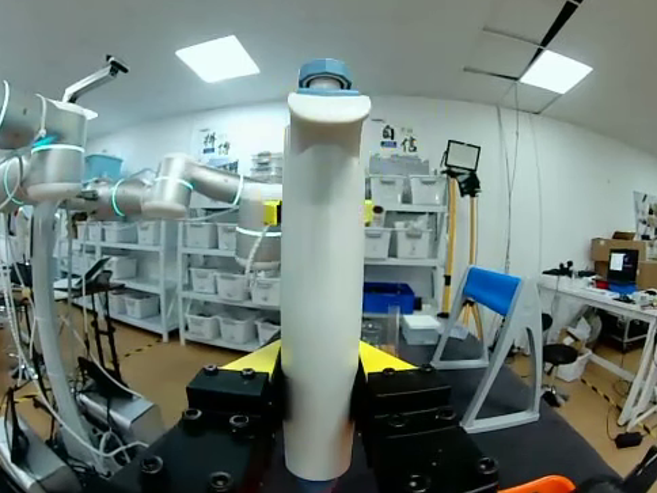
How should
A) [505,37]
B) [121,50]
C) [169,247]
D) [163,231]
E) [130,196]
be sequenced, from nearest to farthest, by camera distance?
[130,196], [505,37], [121,50], [163,231], [169,247]

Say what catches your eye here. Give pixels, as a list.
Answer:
- pipette (322, 289)

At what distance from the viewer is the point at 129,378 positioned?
1608 mm

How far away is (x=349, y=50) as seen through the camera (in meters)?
1.97

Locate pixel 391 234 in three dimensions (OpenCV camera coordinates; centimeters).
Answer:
(49.6, -9.5, 221.9)

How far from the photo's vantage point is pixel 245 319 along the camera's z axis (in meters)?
2.55

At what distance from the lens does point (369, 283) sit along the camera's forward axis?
269.5cm

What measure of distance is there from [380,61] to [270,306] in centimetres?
227.6

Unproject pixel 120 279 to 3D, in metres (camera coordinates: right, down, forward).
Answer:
(-2.380, 0.390, 2.640)

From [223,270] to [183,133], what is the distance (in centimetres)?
187.6

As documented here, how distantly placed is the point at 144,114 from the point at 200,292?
2.52 m

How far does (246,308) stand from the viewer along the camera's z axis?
8.896ft

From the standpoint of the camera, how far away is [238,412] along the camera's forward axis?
6.7 cm

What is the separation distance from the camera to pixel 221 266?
285.7cm

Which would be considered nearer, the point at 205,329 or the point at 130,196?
the point at 130,196

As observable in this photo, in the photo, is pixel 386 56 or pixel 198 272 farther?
pixel 198 272

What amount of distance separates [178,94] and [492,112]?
3493 millimetres

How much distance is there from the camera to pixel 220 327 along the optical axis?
2397mm
